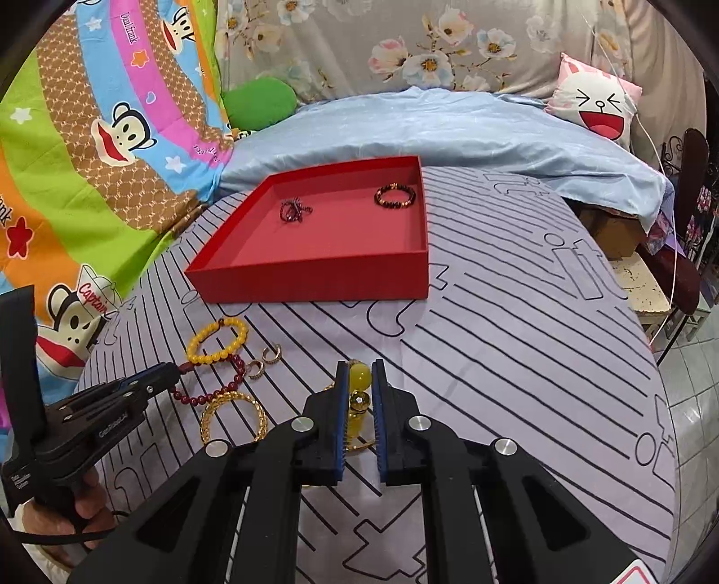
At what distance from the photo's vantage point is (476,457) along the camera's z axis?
6.8cm

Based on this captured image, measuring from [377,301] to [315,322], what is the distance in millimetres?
57

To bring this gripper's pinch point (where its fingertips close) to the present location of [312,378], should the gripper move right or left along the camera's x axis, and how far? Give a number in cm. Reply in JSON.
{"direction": "left", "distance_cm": 3.8}

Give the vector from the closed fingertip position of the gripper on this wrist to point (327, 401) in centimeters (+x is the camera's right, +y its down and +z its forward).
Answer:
(-1.3, -0.2, -3.6)

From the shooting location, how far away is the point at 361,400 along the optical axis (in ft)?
0.409

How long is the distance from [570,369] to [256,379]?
0.806ft

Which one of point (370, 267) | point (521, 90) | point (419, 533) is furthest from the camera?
point (521, 90)

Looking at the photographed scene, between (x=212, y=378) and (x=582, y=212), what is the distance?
0.714 m

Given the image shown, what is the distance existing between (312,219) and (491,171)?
12.28 inches

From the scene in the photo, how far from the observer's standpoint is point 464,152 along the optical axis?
458 millimetres

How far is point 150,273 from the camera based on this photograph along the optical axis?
373mm

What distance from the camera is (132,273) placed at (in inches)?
15.56

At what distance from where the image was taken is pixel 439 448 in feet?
0.222

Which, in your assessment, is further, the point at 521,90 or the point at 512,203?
the point at 521,90

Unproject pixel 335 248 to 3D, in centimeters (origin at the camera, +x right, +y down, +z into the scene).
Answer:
(-2.9, -6.1, 30.7)

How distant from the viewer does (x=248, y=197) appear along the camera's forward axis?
13.87 inches

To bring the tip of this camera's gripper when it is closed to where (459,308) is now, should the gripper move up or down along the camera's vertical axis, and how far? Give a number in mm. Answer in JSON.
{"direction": "up", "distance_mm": 32}

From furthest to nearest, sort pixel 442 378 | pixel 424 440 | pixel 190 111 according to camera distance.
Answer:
pixel 190 111 → pixel 442 378 → pixel 424 440

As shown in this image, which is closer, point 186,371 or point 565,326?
point 565,326

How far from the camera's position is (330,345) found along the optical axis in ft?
0.720

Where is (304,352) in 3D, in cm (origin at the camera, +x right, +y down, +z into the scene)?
(-4.5, 4.1, 21.9)

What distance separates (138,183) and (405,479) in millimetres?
692

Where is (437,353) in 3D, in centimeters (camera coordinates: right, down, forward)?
(5.6, 3.7, 19.7)

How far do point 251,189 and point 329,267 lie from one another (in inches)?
19.12

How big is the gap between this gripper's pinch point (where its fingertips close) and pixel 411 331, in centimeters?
9.3

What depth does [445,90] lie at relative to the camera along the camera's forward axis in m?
0.921

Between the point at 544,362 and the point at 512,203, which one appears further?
the point at 512,203
